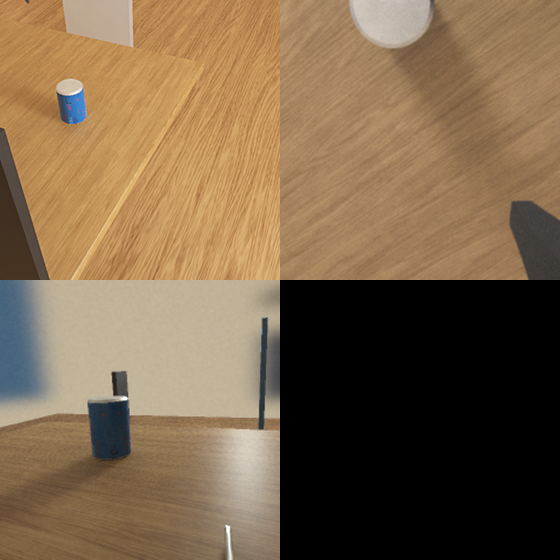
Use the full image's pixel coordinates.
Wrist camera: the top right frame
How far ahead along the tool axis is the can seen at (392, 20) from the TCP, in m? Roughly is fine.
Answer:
0.23 m.
